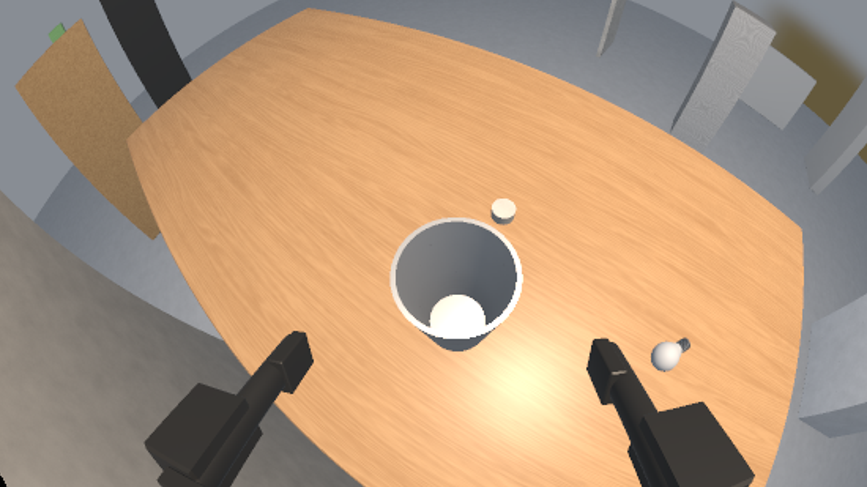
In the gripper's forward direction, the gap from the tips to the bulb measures 10.2 centimeters.
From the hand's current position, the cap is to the right.
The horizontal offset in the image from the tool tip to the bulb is 16.8 centimeters to the right.
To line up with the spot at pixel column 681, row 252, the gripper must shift right.
